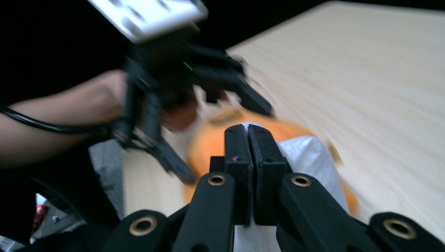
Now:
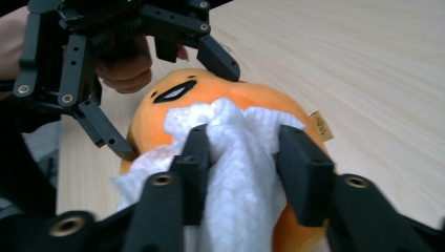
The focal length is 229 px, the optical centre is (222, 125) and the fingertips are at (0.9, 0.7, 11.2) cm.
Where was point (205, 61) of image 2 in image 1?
[241, 101]
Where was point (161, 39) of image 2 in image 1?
[206, 87]
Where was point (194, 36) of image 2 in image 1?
[234, 84]
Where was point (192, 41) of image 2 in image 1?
[232, 88]
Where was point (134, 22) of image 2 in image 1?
[190, 79]
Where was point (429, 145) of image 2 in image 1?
[433, 171]
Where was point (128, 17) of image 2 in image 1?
[185, 76]
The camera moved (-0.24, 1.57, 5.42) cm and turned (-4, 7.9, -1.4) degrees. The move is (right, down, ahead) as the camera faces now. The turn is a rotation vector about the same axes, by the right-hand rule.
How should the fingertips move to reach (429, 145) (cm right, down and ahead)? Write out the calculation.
In image 1: (433, 171)
Lens distortion: small
Without the rotation = (433, 171) rotated by (4, -7.9, 1.4) degrees = (378, 155)
Disparity in x = 378 − 429 = -51 px
Pixels from centre = 378 − 222 = 156 px
Depth = (focal length × move right − pixels from centre × move ahead) ÷ disparity = (229 × (-0.24) − 156 × 5.42) ÷ (-51) = (-54.96 − 845.52) ÷ (-51) = -900.48 ÷ (-51) = 17.7 cm
Right of the camera ≈ 16.2 cm
Down from the camera ≈ 1.5 cm
Offset = (right, down, depth) − fingertips = (16.2, 1.5, 17.7) − (0.9, 0.7, 11.2) = (15.3, 0.8, 6.5) cm
Would the fingertips close on that exact spot? no
